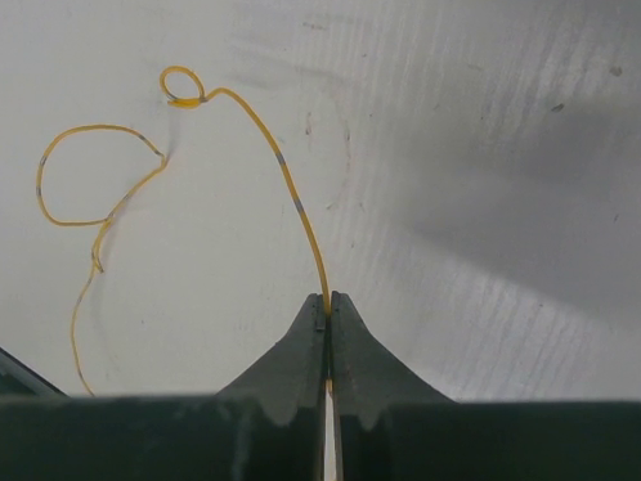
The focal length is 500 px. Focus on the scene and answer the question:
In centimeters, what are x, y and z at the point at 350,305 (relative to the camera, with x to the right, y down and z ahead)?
(0.8, 1.7, 13.2)

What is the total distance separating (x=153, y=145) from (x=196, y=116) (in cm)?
3.2

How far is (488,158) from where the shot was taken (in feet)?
0.526

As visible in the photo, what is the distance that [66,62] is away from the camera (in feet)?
0.819

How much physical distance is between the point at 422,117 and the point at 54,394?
341mm

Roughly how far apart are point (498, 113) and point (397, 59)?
0.125ft

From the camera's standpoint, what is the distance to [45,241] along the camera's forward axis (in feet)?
1.013

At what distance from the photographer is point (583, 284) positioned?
15.7 cm

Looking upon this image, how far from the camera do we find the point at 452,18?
0.154 metres

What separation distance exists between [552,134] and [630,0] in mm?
39

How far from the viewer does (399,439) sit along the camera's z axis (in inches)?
1.26

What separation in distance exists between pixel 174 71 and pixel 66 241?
0.140 metres

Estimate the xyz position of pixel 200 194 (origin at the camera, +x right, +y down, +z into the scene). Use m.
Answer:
(-0.055, -0.021, 0.230)

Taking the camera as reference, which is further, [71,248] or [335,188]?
[71,248]

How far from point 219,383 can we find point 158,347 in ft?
0.145

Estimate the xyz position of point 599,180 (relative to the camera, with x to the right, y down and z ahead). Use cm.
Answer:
(8.2, -1.8, 14.7)

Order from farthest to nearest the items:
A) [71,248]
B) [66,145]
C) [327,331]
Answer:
[71,248] → [66,145] → [327,331]

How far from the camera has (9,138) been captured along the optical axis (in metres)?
0.295

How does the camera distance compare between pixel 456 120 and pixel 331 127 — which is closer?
pixel 456 120

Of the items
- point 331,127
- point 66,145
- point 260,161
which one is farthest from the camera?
point 66,145

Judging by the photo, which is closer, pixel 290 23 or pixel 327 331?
pixel 327 331

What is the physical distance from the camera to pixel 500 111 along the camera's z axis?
0.507 ft

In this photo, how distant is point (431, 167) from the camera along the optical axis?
0.171 m
